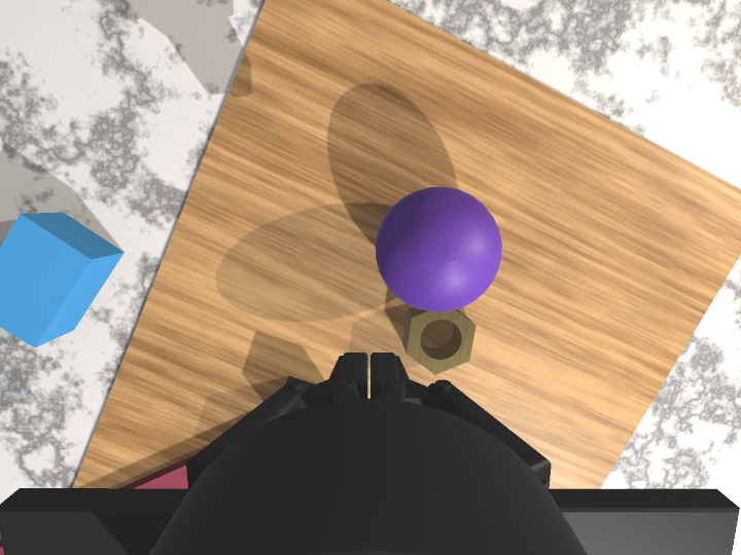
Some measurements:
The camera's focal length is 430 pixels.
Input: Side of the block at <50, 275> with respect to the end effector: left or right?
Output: Left.
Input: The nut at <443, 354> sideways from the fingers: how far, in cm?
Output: Right 4.5 centimeters.
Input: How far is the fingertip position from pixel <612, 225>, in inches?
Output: 7.8 inches.
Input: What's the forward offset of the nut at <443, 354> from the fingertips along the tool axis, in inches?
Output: 3.9 inches.
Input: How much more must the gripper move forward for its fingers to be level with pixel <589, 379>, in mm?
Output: 116 millimeters.
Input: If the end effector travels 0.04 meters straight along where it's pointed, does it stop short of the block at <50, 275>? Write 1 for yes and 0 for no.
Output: 1
